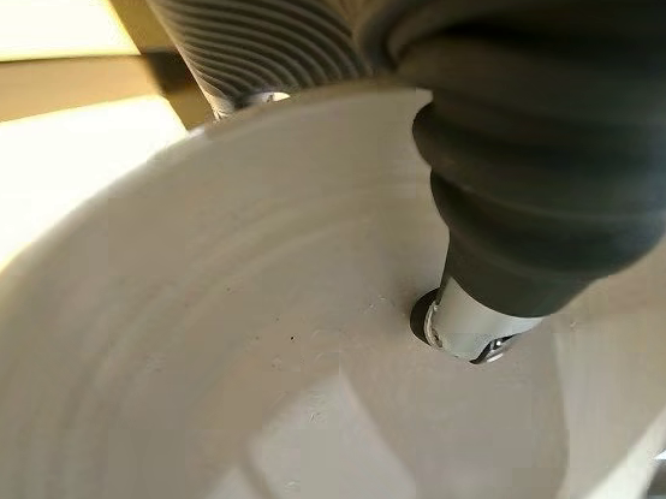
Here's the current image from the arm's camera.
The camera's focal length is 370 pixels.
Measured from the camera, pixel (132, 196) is 11.6cm away.
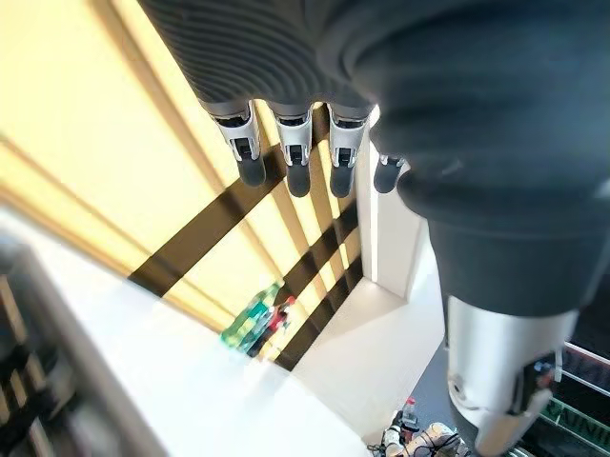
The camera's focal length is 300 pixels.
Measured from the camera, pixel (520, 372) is 10.4cm away.
